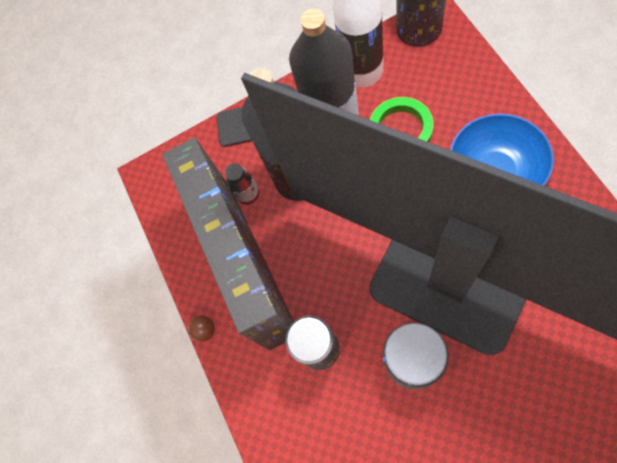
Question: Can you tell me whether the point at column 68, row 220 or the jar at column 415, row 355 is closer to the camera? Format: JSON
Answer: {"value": "jar at column 415, row 355"}

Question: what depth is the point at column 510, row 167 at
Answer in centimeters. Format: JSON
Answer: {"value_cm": 93.8}

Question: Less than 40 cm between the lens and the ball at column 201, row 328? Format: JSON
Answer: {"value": false}

